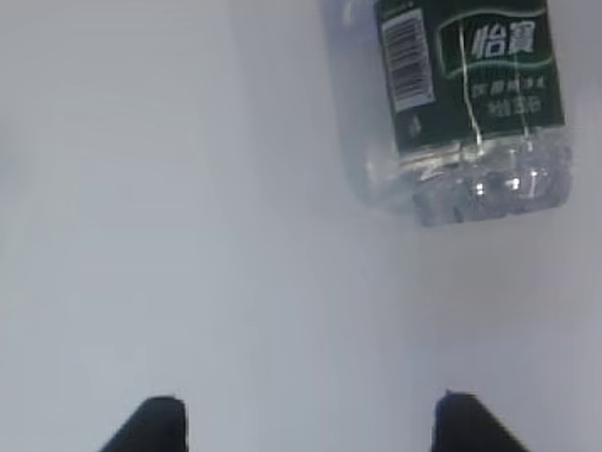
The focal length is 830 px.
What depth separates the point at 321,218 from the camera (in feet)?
1.075

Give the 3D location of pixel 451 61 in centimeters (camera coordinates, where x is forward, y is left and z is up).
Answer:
(27.3, -4.9, 5.4)

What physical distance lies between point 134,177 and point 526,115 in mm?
149

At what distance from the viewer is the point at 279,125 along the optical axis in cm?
32.6

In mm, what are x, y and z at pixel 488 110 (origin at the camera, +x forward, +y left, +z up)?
(272, -61, 38)

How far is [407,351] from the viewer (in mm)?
331

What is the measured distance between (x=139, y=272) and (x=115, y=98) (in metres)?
0.068

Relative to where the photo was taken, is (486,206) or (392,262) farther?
(392,262)

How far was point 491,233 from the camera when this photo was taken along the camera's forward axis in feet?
1.089

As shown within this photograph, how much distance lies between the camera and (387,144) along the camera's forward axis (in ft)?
1.077

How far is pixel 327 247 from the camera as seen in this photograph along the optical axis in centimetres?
32.8

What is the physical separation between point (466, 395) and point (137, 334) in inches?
5.24

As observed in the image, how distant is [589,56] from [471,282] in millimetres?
101

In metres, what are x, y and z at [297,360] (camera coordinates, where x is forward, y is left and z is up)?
(0.328, 0.001, -0.053)

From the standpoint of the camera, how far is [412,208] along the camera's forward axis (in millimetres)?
330

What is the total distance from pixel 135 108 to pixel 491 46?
0.137 m

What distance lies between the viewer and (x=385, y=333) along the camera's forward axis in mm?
330

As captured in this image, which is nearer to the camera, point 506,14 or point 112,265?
point 506,14

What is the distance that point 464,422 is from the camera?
0.351 ft

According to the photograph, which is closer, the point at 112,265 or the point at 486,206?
the point at 486,206

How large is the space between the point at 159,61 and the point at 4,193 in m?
0.078
